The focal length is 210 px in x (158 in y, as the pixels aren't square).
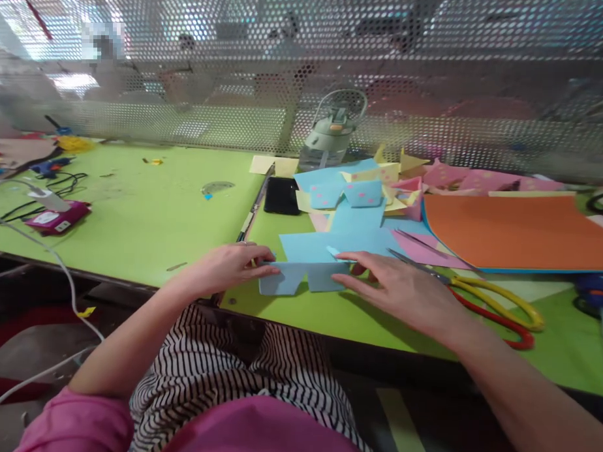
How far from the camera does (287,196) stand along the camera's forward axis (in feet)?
1.60

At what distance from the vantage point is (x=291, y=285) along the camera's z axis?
303 mm

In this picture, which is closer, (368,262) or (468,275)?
(368,262)

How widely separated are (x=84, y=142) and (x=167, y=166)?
379mm

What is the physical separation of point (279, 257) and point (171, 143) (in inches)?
25.72

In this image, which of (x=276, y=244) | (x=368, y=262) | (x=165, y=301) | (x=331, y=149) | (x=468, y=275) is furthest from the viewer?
(x=331, y=149)

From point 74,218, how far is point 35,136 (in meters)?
0.68

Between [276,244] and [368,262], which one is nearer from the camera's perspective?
[368,262]

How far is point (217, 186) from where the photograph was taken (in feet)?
1.55

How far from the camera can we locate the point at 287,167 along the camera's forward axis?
21.62 inches

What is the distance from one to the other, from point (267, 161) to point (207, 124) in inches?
18.31

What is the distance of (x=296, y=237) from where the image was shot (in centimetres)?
40.3

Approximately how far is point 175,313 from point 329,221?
349 millimetres

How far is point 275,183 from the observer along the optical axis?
1.710ft

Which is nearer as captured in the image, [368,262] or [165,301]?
[165,301]

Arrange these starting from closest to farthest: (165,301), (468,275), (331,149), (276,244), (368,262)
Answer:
(165,301) < (368,262) < (276,244) < (468,275) < (331,149)

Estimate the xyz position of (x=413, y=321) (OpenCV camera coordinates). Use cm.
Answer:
(10.5, 12.5, 25.1)

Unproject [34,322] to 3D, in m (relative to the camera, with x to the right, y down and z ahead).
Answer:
(-0.919, 0.460, 0.482)

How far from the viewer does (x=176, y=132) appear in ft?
2.21

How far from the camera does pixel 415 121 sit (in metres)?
0.92

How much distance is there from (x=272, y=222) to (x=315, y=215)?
3.75 inches

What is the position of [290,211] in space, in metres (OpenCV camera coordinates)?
(-0.025, -0.042, 0.457)

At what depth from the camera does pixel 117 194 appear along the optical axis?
39.0 centimetres
